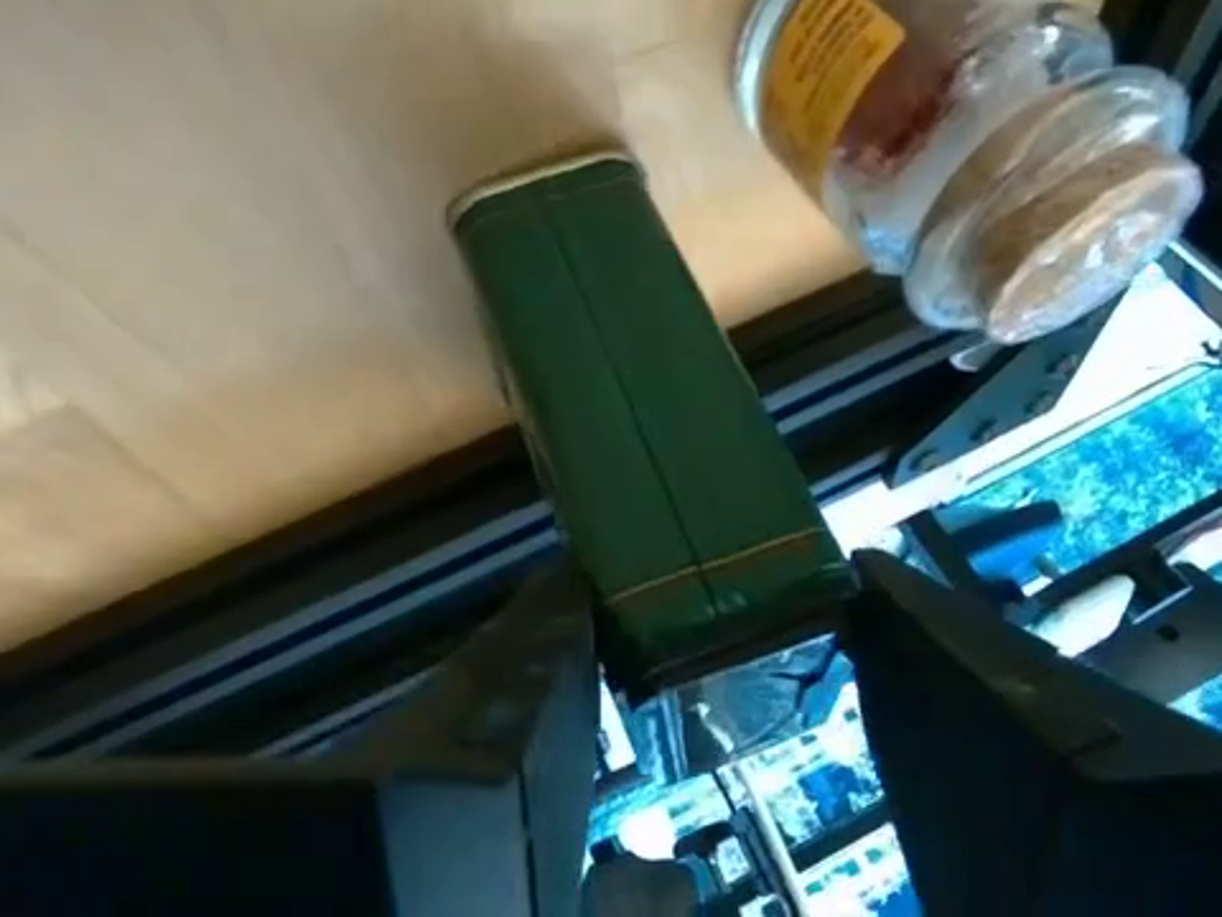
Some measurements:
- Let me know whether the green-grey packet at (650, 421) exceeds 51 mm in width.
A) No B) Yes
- A
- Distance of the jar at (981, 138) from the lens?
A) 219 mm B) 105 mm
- B
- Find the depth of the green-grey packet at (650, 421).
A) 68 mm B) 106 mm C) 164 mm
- B
